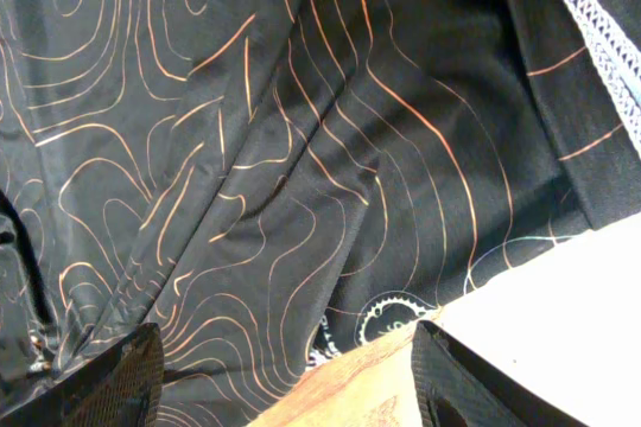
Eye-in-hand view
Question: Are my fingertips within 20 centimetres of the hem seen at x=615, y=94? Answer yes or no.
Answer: Yes.

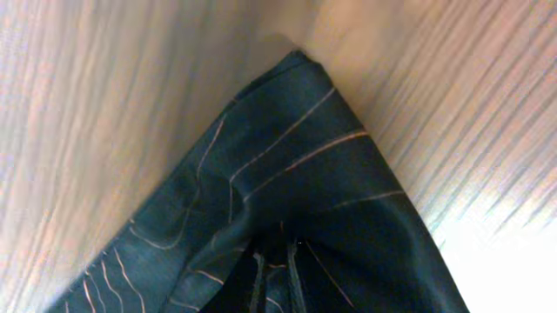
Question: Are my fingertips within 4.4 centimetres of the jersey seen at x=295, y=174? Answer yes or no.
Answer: Yes.

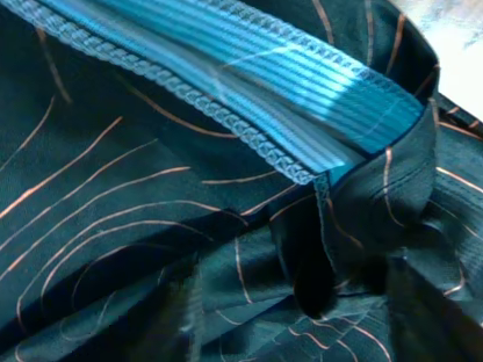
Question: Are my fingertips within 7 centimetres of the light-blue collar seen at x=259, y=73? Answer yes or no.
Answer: Yes.

